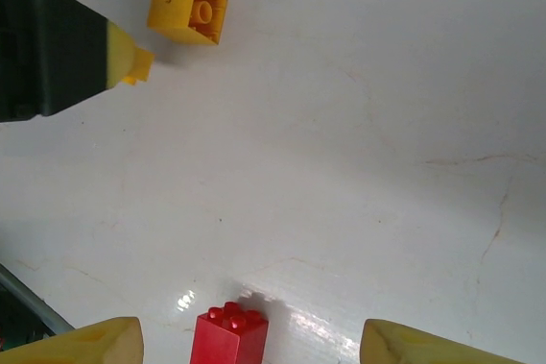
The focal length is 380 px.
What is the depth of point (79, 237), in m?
0.340
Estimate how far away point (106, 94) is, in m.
0.322
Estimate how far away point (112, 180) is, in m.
0.315
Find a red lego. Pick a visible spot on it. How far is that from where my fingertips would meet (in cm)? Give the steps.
Where the fingertips would meet: at (252, 336), depth ~ 9.4 cm
Red lego: at (230, 333), depth ~ 20.8 cm
Forward = object depth - fingertip depth = 20.8 - 9.4 = 11.4 cm
Right of the fingertips ~ -1.0 cm
Down from the fingertips ~ 3.9 cm
Distance = sqrt(forward**2 + right**2 + down**2) = sqrt(11.4**2 + (-1.0)**2 + 3.9**2) = 12.1 cm
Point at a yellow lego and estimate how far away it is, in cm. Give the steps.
Pixel: (187, 7)
Opposite edges: (151, 1), (224, 16)
Apparent size = sqrt((224 - 151)**2 + (16 - 1)**2) = 75 px
Physical size ~ 4.9 cm
Distance from the camera = focal length * physical size / apparent size = 380 * 4.9 / 75 = 24.8 cm
